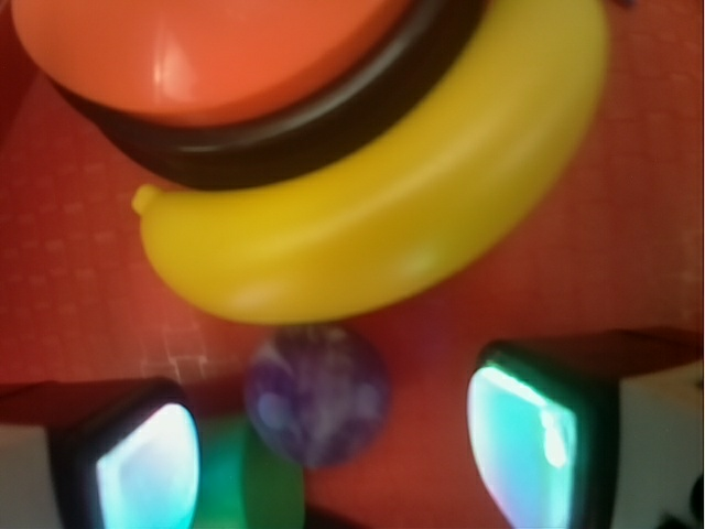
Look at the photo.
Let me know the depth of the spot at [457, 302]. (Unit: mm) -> 75mm, roughly.
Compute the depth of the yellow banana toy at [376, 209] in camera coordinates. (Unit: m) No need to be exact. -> It's 0.05m away.
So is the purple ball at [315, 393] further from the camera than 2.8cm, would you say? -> yep
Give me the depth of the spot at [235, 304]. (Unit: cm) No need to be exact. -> Estimated at 6cm.
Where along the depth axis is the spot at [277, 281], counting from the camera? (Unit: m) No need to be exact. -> Depth: 0.06m.
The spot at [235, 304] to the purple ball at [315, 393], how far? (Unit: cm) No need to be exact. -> The distance is about 2cm.
